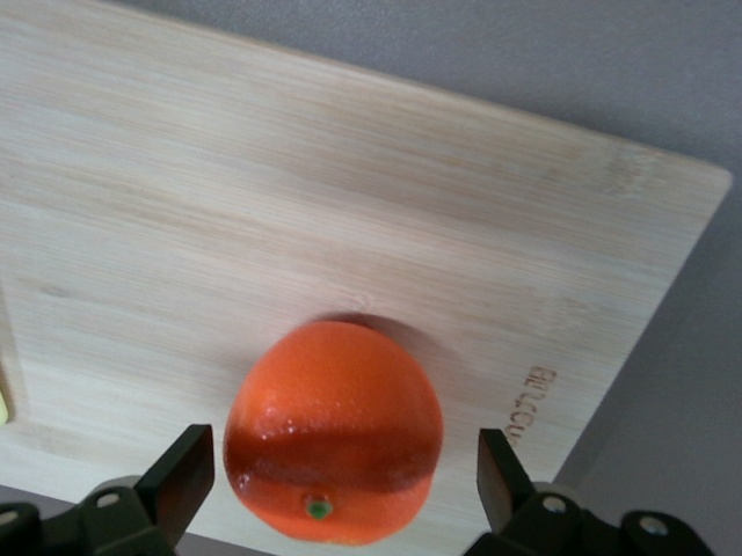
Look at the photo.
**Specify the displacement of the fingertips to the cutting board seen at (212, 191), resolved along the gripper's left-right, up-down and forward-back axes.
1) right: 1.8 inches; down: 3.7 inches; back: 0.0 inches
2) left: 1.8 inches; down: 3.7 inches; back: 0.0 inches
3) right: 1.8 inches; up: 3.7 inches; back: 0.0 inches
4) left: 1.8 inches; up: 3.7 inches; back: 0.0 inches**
4)

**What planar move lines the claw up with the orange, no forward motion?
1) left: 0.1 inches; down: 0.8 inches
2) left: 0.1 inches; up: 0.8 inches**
2)

